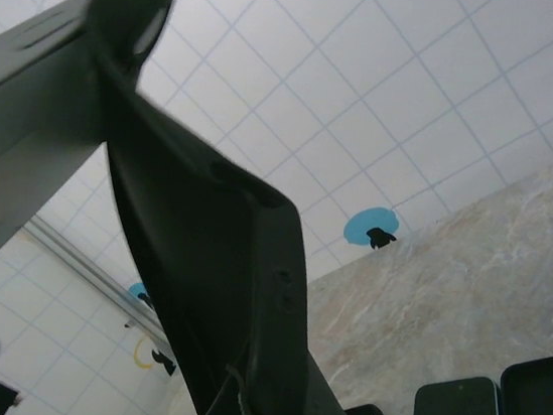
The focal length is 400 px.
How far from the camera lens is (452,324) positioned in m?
0.39

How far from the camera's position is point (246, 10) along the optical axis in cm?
47.9

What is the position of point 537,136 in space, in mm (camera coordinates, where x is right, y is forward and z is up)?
(304, 463, 83)

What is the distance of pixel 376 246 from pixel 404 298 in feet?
0.51

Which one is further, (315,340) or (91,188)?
(91,188)

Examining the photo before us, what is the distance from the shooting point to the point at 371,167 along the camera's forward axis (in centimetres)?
54.7

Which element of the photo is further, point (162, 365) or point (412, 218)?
point (162, 365)

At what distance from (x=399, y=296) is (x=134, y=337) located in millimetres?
638

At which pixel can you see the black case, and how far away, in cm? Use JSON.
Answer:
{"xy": [547, 404], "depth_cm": 27.1}

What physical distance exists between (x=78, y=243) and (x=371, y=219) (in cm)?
62.0

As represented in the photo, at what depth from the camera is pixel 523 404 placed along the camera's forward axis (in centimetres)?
28.1

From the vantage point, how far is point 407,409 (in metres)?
0.35

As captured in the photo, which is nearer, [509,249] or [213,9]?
[509,249]

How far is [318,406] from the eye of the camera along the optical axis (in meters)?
0.06

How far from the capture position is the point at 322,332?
0.54 meters

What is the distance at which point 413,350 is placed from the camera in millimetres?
398

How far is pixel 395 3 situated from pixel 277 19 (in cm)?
13.6

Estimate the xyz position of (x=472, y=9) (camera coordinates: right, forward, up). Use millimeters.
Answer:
(205, 415, 207)
